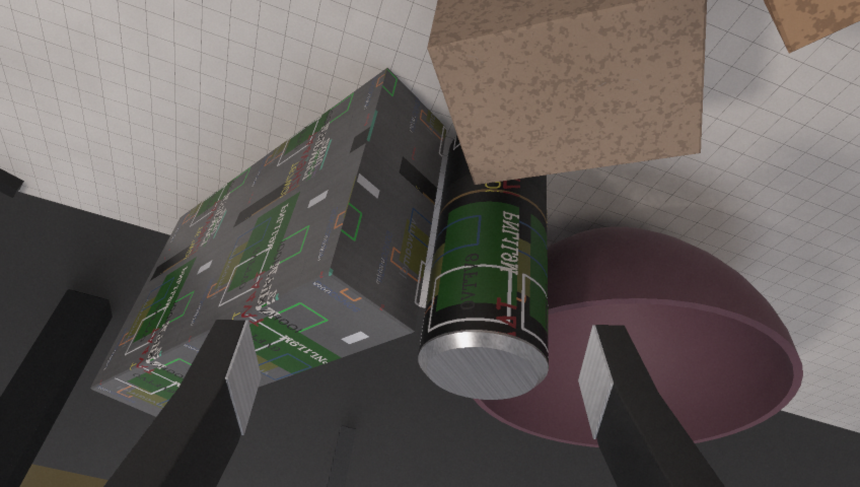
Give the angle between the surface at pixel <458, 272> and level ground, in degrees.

90 deg

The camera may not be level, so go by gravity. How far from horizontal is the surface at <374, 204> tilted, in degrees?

90 deg

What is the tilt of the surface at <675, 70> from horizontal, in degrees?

0 deg

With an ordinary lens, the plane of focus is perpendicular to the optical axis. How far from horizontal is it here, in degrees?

51 deg

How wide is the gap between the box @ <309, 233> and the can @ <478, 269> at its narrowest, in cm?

0.6 cm

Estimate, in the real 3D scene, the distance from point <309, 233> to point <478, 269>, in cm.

7.0 cm

